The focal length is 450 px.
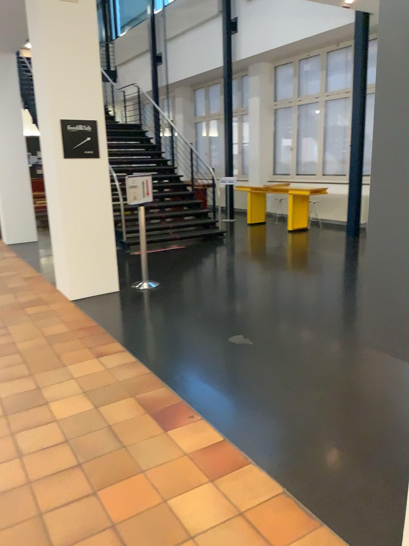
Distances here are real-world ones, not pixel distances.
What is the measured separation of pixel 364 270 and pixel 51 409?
223 cm

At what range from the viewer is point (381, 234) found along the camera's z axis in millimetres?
1447

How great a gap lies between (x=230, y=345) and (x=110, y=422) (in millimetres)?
1373

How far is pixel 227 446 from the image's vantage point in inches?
96.9

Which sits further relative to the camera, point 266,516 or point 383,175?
point 266,516

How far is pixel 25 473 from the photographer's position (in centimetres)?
230

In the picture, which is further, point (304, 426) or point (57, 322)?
point (57, 322)

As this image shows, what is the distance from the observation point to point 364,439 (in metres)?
2.49

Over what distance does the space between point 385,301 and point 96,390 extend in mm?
2241

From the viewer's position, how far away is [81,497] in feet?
6.95

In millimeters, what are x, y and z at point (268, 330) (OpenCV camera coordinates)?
(588, 576, 4105)

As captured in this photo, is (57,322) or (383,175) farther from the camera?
(57,322)

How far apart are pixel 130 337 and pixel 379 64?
322 centimetres

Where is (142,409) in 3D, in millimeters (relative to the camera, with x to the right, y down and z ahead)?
(-384, 897, 2852)

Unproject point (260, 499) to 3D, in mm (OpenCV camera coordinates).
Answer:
(258, 1062, 2074)

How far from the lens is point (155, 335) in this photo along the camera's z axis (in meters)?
4.13

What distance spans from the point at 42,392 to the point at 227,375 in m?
1.30

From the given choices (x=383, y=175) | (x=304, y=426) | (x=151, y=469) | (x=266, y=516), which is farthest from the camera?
(x=304, y=426)

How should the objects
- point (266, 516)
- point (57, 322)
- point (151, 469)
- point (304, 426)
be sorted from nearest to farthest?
point (266, 516) → point (151, 469) → point (304, 426) → point (57, 322)

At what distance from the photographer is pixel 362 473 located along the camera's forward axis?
222cm

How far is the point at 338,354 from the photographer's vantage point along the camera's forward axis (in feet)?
11.8

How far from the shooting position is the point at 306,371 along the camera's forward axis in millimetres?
3307

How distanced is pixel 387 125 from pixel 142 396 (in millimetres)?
2296
